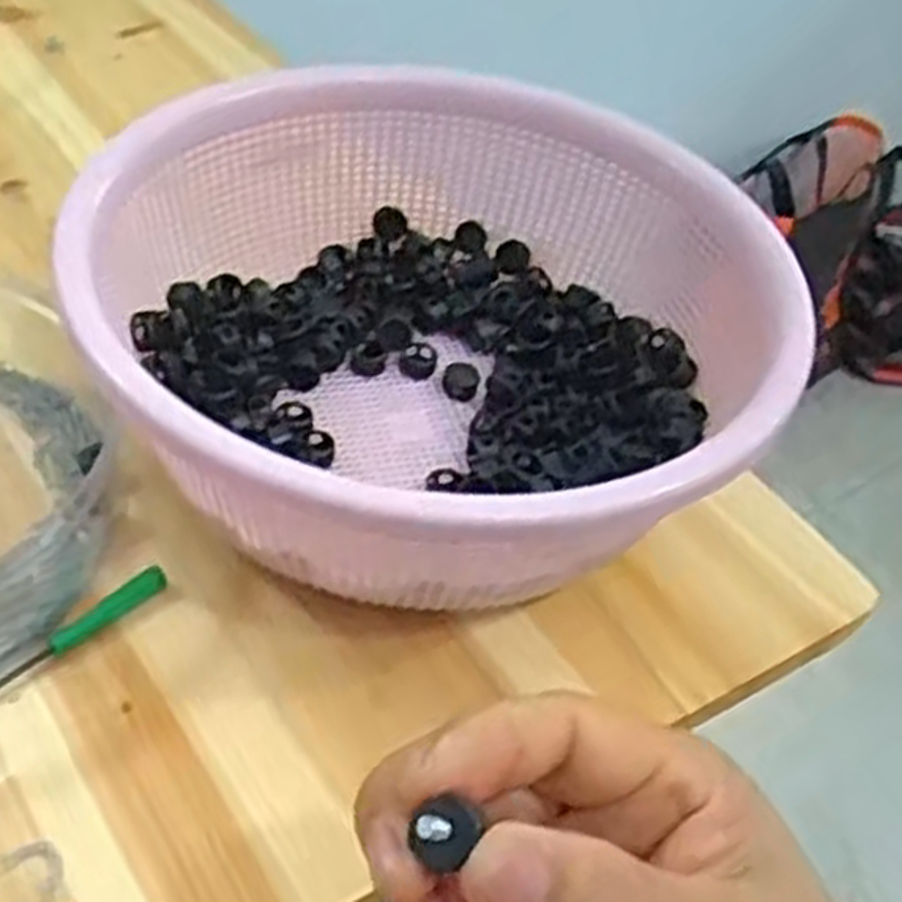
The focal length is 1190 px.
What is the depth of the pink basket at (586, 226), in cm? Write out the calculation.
Edge pixels: (70, 333), (817, 333)
True span: about 30.4 cm
Span in pixels = 817 - 70 = 747 px
Depth = focal length * true span / span in pixels = 1190 * 30.4 / 747 = 48.4 cm
